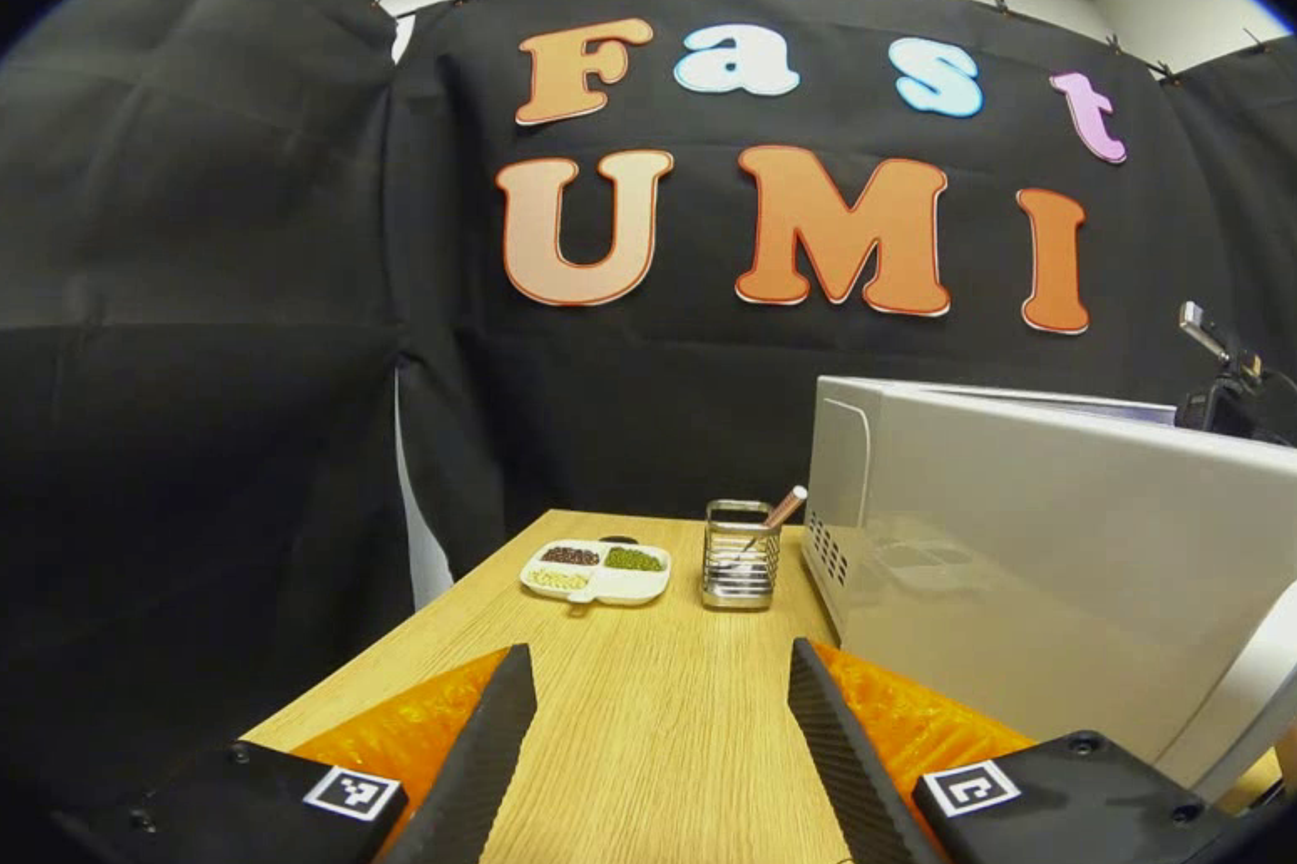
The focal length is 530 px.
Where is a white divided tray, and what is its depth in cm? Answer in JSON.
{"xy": [618, 586], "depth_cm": 53.0}
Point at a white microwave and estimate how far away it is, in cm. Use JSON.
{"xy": [974, 514], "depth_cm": 24.4}
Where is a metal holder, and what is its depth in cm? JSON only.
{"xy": [737, 586], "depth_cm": 51.3}
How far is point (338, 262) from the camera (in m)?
0.770
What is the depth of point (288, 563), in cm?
66.8
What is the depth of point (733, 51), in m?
0.777
